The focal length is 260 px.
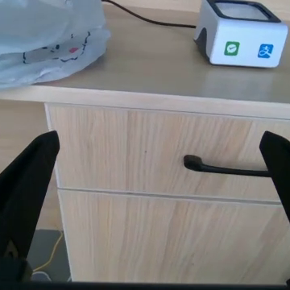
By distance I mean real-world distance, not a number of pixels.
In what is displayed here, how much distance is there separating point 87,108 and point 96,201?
15.0 centimetres

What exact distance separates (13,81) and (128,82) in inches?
4.39

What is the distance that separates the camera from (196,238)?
40.4cm

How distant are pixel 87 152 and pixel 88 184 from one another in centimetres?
5.4

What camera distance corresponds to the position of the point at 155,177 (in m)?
0.33

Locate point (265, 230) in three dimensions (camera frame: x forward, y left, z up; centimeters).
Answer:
(39.0, -18.2, -12.9)

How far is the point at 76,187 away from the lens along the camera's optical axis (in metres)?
0.35

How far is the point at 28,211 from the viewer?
0.09m

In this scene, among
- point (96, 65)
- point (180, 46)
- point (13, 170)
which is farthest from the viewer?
point (180, 46)

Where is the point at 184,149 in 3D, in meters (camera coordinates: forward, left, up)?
(0.307, -0.046, -0.006)

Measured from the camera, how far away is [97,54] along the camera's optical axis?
297 millimetres

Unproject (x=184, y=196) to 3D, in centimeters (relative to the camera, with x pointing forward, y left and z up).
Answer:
(35.3, -5.5, -7.1)

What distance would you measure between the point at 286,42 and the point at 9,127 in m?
0.79

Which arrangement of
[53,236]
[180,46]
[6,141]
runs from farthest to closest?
[53,236] > [6,141] > [180,46]

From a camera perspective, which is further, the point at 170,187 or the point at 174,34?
the point at 174,34

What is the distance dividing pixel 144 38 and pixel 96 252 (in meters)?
0.36

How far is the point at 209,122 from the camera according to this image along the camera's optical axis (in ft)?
0.93

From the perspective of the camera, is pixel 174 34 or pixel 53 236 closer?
pixel 174 34

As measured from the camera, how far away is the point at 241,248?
1.366 ft

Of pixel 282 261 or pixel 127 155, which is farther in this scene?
pixel 282 261

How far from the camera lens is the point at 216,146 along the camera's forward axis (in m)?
0.30

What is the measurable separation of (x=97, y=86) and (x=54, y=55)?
0.05 metres

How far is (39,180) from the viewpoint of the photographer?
10.6cm
